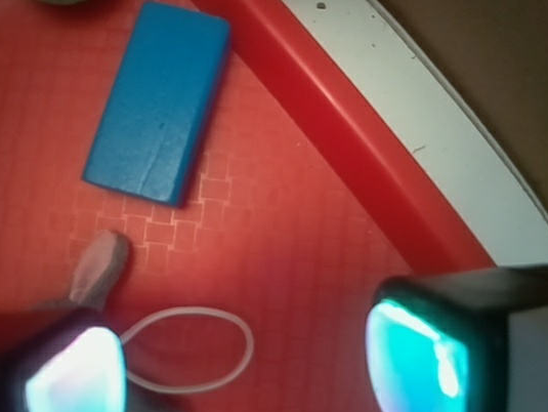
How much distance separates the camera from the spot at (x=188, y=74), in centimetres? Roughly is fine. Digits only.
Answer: 10
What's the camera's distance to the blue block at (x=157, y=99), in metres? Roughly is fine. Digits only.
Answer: 0.10
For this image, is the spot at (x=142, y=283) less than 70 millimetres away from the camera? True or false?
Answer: false
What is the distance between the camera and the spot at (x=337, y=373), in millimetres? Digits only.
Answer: 115
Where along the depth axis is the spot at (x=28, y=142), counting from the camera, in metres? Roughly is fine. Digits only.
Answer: 0.11
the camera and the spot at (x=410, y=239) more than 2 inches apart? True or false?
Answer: true
